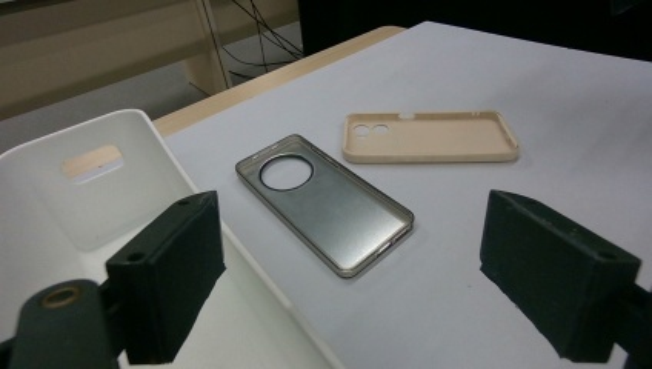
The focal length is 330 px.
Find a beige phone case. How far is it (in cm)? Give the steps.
Location: (429, 137)
Opposite edges: (343, 139), (512, 136)
Span in pixels = √((512 - 343)² + (139 - 136)²) = 169 px
Physical span ≈ 17.6 cm
Depth = focal length × physical span / span in pixels = 330 × 17.6 / 169 = 34.4 cm
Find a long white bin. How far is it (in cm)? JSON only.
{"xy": [94, 223], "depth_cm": 27.0}
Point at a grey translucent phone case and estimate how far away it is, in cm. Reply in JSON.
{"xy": [323, 205], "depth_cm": 29.6}
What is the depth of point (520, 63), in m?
0.472
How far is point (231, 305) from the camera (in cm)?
22.7
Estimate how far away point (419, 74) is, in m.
0.474
